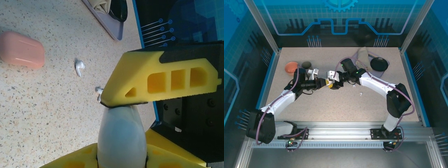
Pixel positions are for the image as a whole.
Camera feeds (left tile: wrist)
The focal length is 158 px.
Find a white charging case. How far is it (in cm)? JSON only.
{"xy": [122, 148], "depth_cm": 5.9}
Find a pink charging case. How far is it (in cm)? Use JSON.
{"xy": [21, 48], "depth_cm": 21.1}
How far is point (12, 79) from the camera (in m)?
0.216
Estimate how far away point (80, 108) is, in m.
0.324
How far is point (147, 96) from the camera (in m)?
0.084
